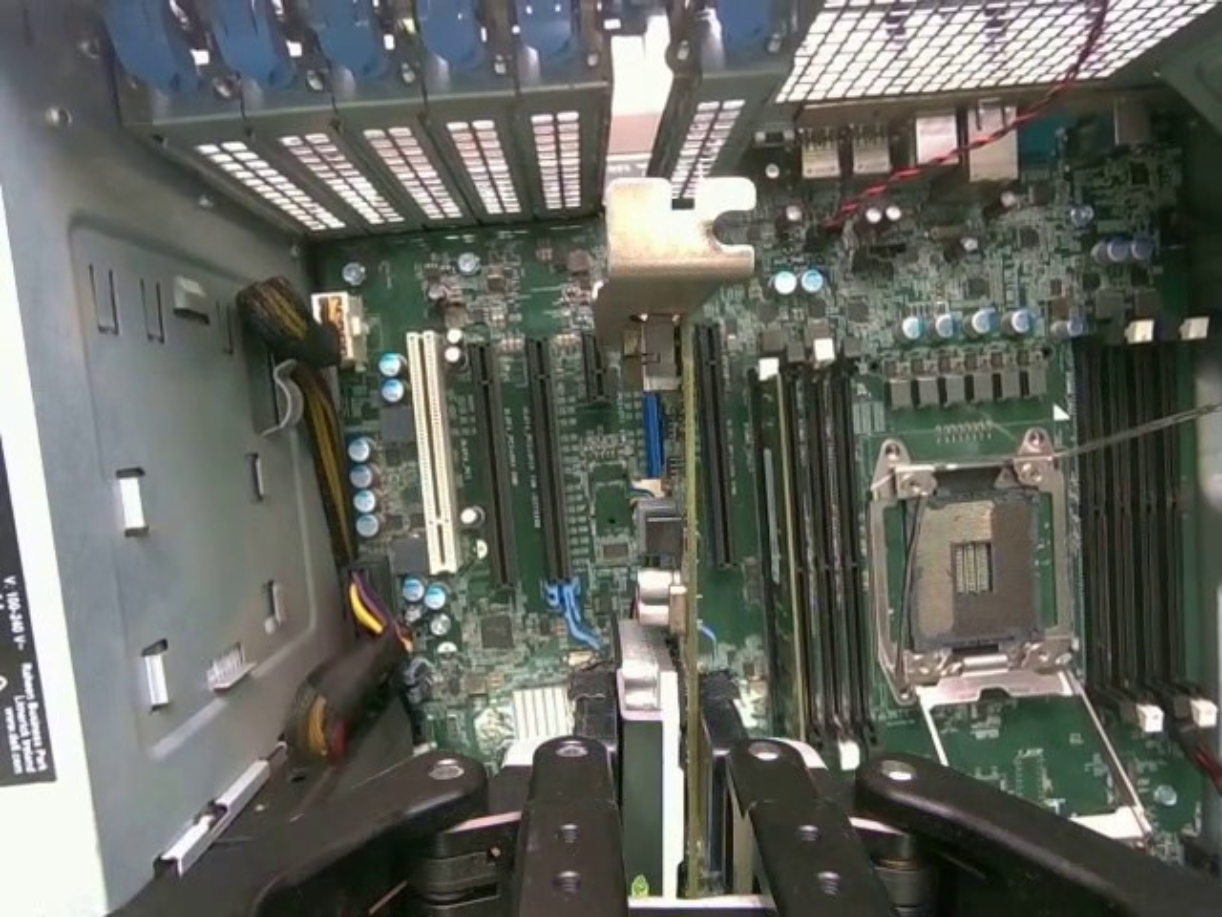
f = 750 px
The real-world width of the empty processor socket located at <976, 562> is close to 0.076 m.
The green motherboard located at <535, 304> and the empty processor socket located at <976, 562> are 0.193 m apart.
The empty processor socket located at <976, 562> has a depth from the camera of 0.286 m.
